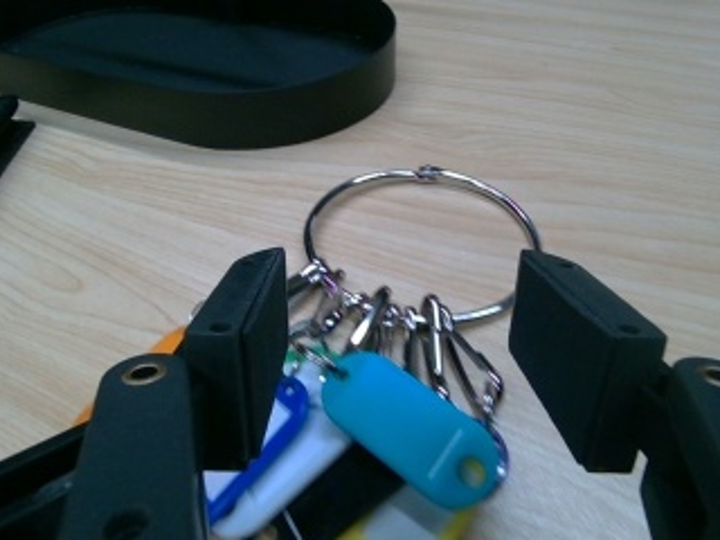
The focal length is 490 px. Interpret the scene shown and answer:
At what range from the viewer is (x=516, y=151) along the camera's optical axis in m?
0.23

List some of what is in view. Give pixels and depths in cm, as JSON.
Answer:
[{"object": "black oval tray", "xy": [190, 115], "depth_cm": 23.1}]

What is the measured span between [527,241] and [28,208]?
0.21 m

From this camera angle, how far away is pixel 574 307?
81mm

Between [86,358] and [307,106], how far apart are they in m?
0.14

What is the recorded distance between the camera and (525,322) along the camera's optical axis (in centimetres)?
9.8

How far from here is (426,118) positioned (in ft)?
0.84

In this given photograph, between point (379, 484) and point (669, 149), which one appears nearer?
point (379, 484)

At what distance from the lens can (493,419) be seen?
0.14 m

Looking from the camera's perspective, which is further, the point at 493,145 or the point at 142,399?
the point at 493,145

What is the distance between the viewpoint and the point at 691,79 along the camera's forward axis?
276mm

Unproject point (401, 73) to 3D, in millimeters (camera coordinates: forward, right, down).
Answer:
(295, 25, -119)

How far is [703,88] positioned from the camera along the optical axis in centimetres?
26.8

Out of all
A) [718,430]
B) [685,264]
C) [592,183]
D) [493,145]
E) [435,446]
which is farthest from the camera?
[493,145]

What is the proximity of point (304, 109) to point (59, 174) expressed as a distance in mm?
121

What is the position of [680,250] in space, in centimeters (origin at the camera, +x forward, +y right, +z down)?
(18.2, 12.0, -0.7)

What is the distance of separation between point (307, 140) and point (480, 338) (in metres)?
0.14

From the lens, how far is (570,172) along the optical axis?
0.717 feet
